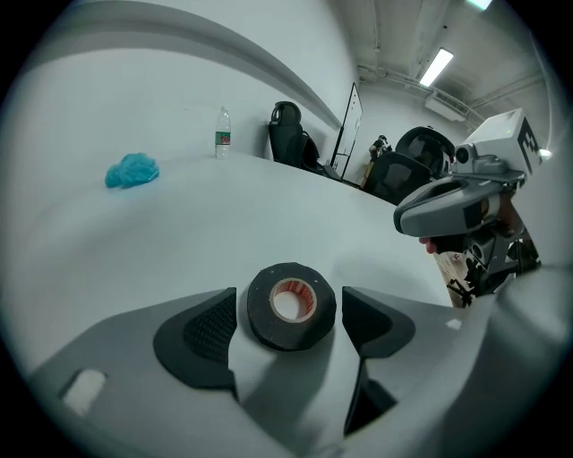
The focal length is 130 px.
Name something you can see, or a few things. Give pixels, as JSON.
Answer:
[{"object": "water bottle", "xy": [221, 133]}]

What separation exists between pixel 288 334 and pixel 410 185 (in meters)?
0.670

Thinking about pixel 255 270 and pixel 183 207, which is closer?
pixel 255 270

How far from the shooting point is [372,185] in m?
0.500

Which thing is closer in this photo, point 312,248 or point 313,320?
point 313,320

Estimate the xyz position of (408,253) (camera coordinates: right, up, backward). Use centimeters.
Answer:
(22.5, -5.0, -20.3)

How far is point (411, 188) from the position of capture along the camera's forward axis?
0.450m

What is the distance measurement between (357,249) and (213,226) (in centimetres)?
20.9

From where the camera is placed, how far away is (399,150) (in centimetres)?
42.8

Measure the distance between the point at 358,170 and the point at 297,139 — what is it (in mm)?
3143

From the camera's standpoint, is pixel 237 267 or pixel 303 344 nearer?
pixel 303 344

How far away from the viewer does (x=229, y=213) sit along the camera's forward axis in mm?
201

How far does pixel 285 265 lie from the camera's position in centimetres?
11.5

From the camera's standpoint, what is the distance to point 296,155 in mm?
925

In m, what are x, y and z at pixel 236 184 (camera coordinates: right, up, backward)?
(-0.125, 0.102, -0.301)

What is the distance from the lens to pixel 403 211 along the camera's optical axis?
0.102 m

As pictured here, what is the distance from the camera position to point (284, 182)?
1.228 feet

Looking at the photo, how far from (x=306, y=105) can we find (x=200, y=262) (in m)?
1.948
